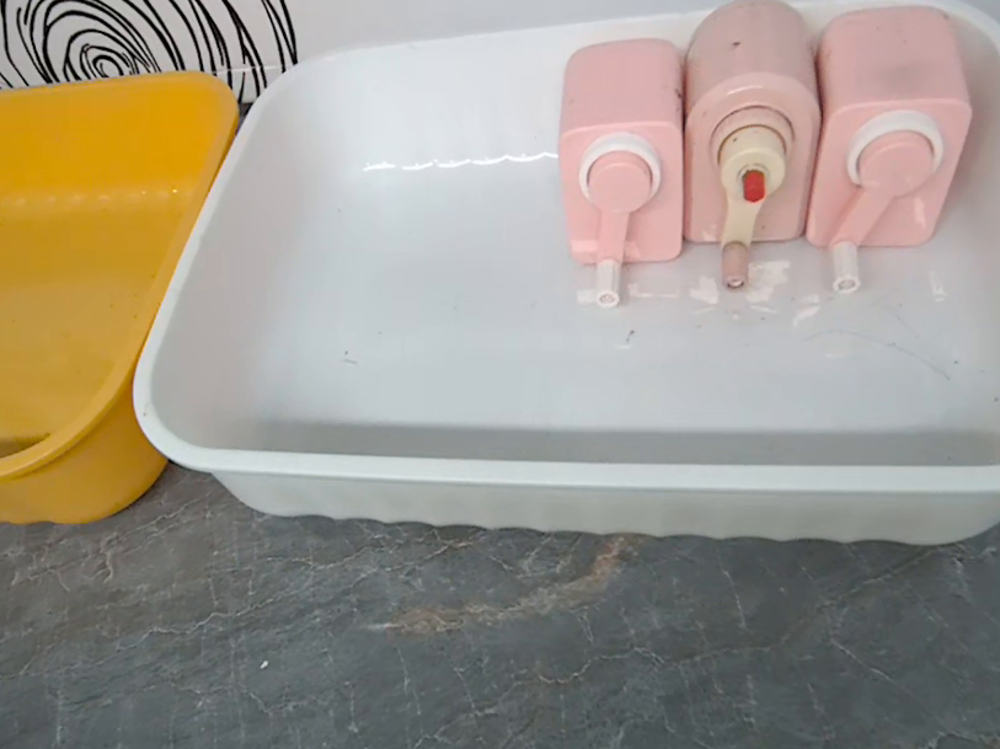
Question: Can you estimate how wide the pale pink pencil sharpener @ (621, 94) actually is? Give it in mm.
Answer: Approximately 53 mm.

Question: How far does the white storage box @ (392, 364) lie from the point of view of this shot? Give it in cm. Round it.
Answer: Approximately 40 cm.

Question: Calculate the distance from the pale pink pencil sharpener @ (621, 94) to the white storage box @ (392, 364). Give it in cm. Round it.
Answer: Approximately 16 cm.

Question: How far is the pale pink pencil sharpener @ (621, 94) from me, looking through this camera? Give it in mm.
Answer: Approximately 360 mm.

